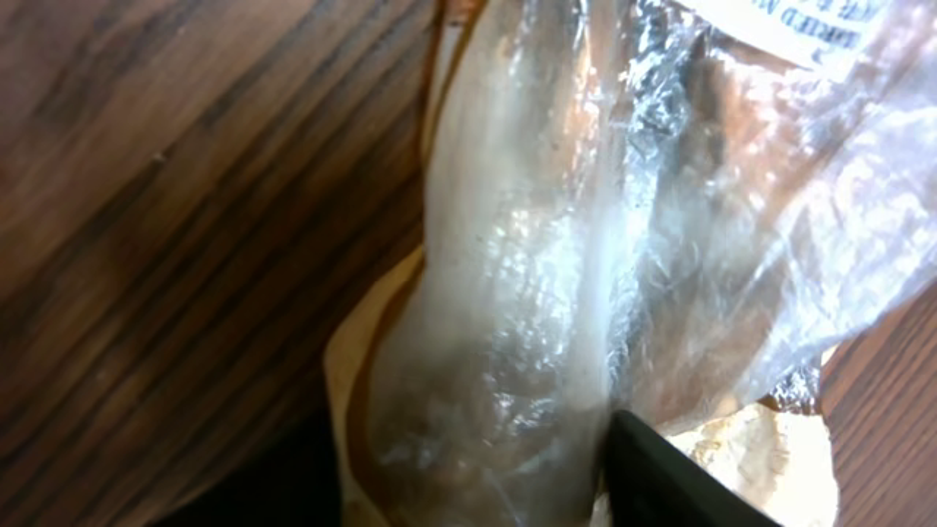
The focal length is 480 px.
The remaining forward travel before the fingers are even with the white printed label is 4 cm.
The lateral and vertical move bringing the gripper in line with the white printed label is 7 cm right and 7 cm up.
